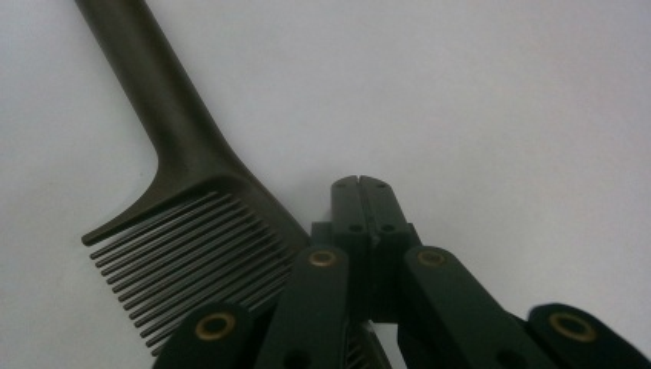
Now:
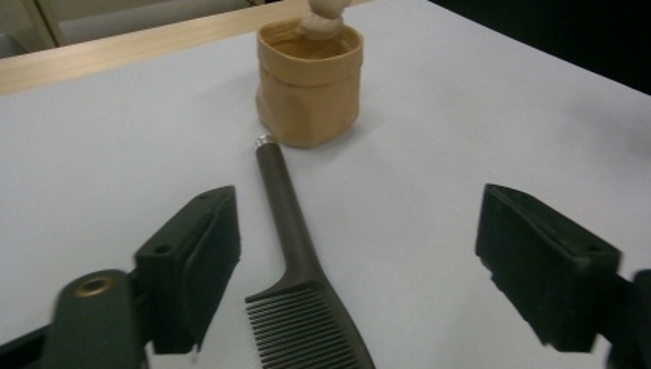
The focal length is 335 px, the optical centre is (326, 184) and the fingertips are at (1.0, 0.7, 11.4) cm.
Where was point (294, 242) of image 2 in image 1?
[166, 110]
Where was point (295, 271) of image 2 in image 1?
[179, 165]
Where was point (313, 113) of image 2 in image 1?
out of view
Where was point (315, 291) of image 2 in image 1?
[226, 193]
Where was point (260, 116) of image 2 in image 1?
out of view
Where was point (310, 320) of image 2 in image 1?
[228, 246]
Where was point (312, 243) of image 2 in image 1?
[204, 106]
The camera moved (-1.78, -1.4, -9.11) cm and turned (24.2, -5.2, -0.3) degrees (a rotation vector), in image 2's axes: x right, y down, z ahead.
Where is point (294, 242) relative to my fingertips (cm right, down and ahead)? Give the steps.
In image 1: (166, 110)
Lens distortion: small
Without the rotation = (166, 110) rotated by (-24.2, 5.2, 0.3) degrees = (203, 253)
Parallax in x = 203 − 294 = -91 px
Pixels from centre = 203 − 326 = -123 px
Depth = (focal length × move right − pixels from centre × move ahead) ÷ parallax = (335 × (-1.78) − (-123) × (-9.11)) ÷ (-91) = (-596.3 − 1120.53) ÷ (-91) = -1716.83 ÷ (-91) = 18.9 cm
Right of the camera = (x − centre x) × depth ÷ focal length = (294 − 326) × 18.9 ÷ 335 = -1.8 cm
Down from the camera = (y − centre y) × depth ÷ focal length = (242 − 184) × 18.9 ÷ 335 = 3.3 cm
From the fingertips = (right, down, depth) − fingertips = (-1.8, 3.3, 18.9) − (1.0, 0.7, 11.4) = (-2.8, 2.6, 7.5) cm
Between the fingers? no
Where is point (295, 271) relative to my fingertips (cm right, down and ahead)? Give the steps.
In image 1: (179, 165)
Lens distortion: small
Without the rotation = (179, 165) rotated by (-24.2, 5.2, 0.3) degrees = (206, 310)
Parallax in x = 206 − 295 = -89 px
Pixels from centre = 206 − 326 = -120 px
Depth = (focal length × move right − pixels from centre × move ahead) ÷ parallax = (335 × (-1.78) − (-120) × (-9.11)) ÷ (-89) = (-596.3 − 1093.2) ÷ (-89) = -1689.5 ÷ (-89) = 19.0 cm
Right of the camera = (x − centre x) × depth ÷ focal length = (295 − 326) × 19.0 ÷ 335 = -1.8 cm
Down from the camera = (y − centre y) × depth ÷ focal length = (271 − 184) × 19.0 ÷ 335 = 4.9 cm
From the fingertips = (right, down, depth) − fingertips = (-1.8, 4.9, 19.0) − (1.0, 0.7, 11.4) = (-2.8, 4.2, 7.6) cm
Between the fingers? no
